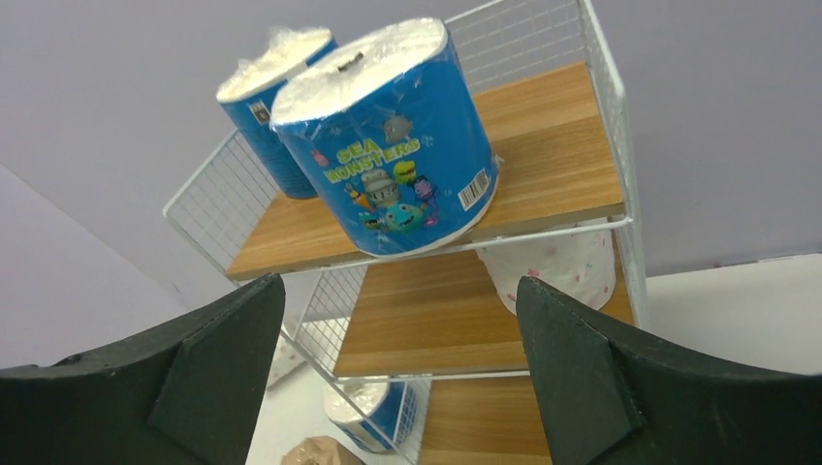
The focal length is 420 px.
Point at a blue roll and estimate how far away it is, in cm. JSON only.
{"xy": [375, 120], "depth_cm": 19.9}
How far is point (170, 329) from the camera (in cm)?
9.2
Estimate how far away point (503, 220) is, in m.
0.249
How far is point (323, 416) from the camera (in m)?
0.710
